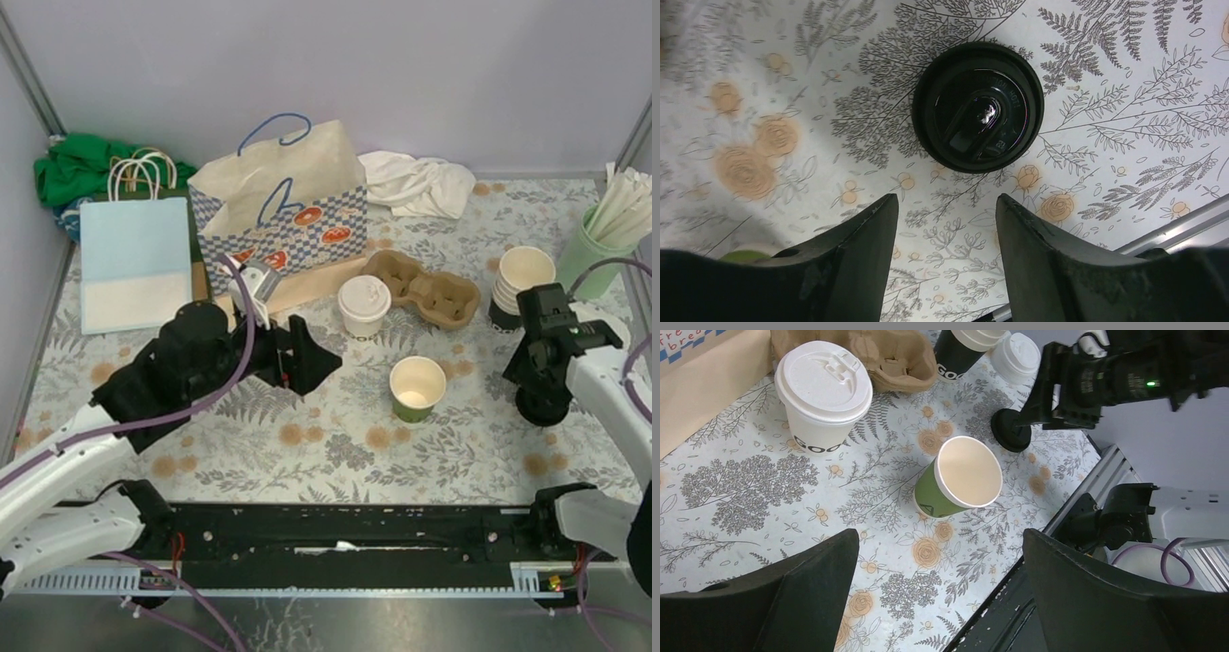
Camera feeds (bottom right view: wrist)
(1) How far forward of the tool tip is the open cup @ (959,478), along the tool axis?
Solution: 17.7 centimeters more.
(2) Would you say the lidded cup @ (815,431) is less than 10 centimeters from the gripper's fingertips? Yes or no?
Solution: no
(3) Is the white lid @ (822,375) inside 50 centimeters of the manipulator's finger tips? Yes or no?
Solution: yes
(4) If I wanted my jaws lined up with the open cup @ (959,478), how far would I slide sideways?
Solution: About 1.9 centimeters right, I think.
